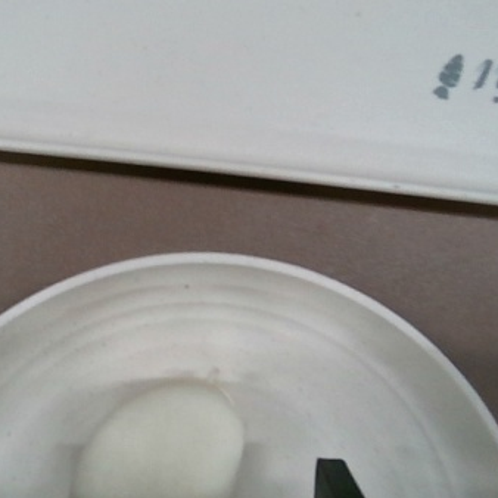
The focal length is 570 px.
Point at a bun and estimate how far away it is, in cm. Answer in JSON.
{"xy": [156, 453], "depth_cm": 17.3}
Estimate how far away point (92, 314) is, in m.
0.171
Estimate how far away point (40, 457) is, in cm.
17.5
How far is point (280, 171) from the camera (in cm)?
18.2
